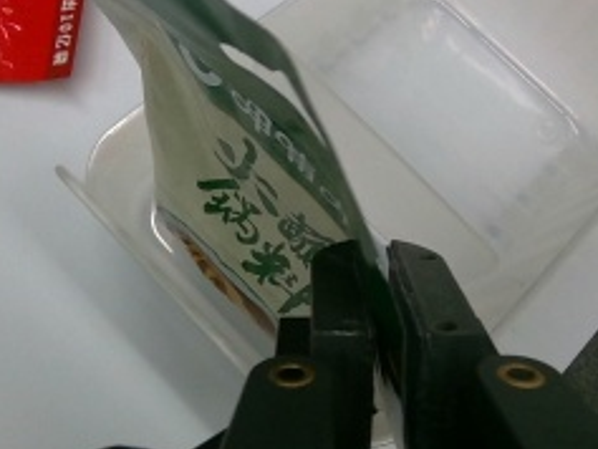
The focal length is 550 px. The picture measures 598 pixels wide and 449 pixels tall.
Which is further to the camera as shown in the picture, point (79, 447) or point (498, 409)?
point (79, 447)

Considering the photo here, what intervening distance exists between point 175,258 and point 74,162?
0.214 ft

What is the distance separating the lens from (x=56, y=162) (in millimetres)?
252

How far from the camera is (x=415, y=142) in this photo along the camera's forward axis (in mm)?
277

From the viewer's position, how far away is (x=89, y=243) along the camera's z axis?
24.2cm

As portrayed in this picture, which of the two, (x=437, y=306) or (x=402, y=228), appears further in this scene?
(x=402, y=228)

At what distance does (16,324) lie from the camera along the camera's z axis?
0.227 metres

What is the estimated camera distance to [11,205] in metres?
0.244

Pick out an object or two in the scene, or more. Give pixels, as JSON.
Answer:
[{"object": "green-and-white pouch", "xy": [233, 187]}, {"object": "clear plastic container", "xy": [548, 26]}]

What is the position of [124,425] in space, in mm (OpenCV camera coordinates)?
(-69, 80, 218)

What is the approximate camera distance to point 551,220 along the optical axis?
0.265m

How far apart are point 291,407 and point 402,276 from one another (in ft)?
0.118

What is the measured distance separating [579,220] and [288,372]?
23.2 centimetres

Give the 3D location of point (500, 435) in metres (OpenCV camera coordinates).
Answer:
(0.022, 0.023, 0.059)

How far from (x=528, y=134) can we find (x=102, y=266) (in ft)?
0.722

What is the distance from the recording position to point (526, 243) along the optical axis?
0.262 m

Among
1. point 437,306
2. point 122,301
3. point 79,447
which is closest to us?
point 437,306

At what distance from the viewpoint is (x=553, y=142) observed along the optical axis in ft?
0.934
